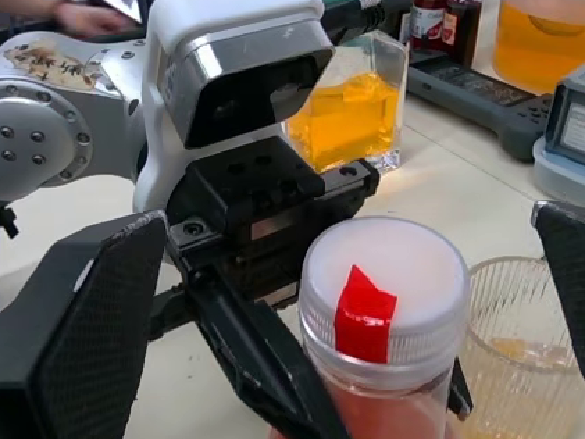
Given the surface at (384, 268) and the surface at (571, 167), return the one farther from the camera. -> the surface at (571, 167)
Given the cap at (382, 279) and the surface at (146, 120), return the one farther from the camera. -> the surface at (146, 120)
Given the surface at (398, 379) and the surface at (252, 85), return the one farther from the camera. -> the surface at (252, 85)
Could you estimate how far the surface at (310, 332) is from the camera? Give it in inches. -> 5.3 inches
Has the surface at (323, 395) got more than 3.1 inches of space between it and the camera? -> yes
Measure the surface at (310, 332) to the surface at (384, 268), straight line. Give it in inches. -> 0.9 inches
